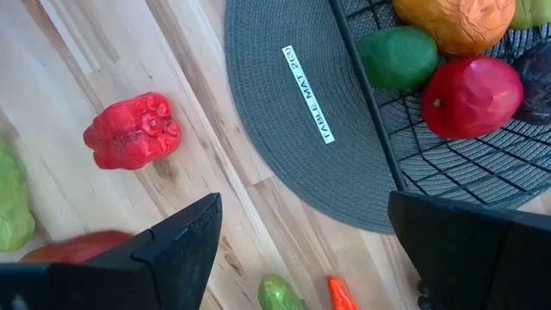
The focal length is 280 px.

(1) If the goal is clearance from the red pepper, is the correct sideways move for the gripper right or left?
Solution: right
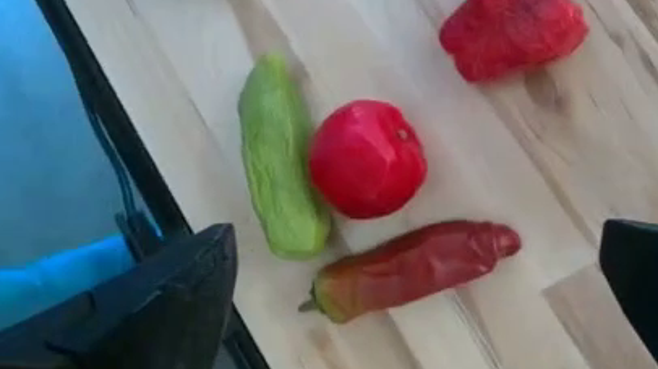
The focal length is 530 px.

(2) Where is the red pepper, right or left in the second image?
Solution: right
